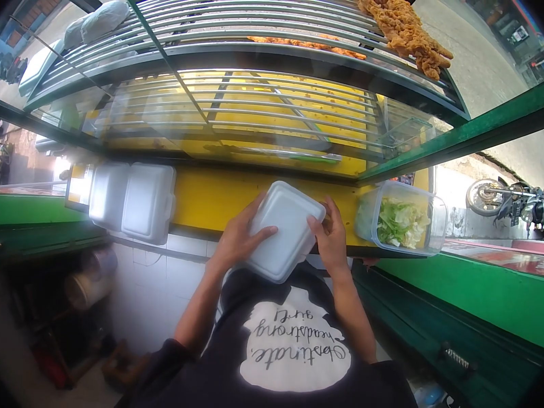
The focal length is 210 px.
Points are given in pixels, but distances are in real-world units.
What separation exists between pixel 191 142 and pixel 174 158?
0.193 feet

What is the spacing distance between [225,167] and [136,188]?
0.221m

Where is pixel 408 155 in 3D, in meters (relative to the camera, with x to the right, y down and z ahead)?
(0.192, -0.067, 0.242)

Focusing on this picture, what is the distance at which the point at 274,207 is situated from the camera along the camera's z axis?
0.401m

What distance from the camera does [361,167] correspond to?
0.437 meters

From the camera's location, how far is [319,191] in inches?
19.08

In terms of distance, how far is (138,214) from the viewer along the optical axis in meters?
0.411

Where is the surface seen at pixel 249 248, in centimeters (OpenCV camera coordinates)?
(-4.0, 8.1, 37.7)

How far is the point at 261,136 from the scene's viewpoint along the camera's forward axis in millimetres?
407

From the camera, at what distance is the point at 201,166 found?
1.474 feet

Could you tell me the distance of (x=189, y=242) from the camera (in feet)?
4.417

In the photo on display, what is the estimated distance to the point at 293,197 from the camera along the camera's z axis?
40.8cm

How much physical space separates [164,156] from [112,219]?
0.206m

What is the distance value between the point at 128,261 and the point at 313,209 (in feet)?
4.686

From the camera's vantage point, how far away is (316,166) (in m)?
0.441

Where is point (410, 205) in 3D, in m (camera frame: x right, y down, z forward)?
(0.350, 0.006, 0.445)
